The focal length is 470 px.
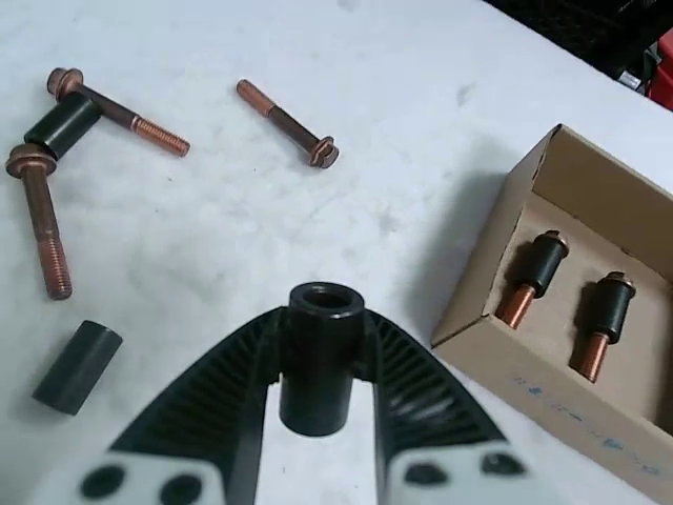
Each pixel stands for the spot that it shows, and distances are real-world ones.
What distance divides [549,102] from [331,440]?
290mm

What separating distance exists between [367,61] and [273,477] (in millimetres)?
259

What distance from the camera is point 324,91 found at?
0.981 ft

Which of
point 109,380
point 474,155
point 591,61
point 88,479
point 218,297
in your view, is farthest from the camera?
point 591,61

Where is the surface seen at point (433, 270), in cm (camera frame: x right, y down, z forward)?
(4.8, 1.0, 26.1)

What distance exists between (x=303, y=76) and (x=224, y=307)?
16.1cm

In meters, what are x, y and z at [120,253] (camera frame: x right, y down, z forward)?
(-0.104, 0.000, 0.219)

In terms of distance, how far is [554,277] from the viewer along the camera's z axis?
0.923 feet

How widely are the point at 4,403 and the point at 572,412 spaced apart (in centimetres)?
23.5

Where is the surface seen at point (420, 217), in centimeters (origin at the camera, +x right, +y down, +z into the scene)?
(4.3, -2.1, 27.6)

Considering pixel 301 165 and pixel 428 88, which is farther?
pixel 428 88

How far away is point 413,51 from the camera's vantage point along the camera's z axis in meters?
0.340

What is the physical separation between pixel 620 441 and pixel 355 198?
0.568ft

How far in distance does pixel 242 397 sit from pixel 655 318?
284mm

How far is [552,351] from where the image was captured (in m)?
0.258

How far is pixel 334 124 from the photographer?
28.9 centimetres

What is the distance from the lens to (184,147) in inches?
9.64

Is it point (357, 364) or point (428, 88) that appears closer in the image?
point (357, 364)

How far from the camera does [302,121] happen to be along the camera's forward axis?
0.283 meters

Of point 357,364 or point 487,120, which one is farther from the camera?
point 487,120

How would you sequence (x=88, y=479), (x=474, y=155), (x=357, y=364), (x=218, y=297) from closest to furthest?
1. (x=88, y=479)
2. (x=357, y=364)
3. (x=218, y=297)
4. (x=474, y=155)

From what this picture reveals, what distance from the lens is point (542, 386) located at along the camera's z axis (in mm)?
211

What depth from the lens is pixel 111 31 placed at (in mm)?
276
